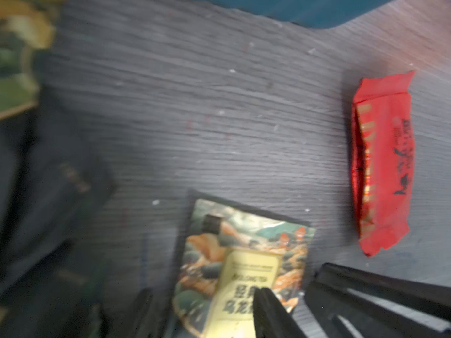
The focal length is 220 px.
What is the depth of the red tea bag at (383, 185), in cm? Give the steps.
Real size ≈ 10.4 cm
Opposite edges: (383, 77), (383, 248)
Size in pixels = 248 - 77 = 171 px
Depth = focal length × real size / size in pixels = 220 × 10.4 / 171 = 13.4 cm
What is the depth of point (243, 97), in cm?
10.6
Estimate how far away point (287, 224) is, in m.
0.12
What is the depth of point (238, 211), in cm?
10.9
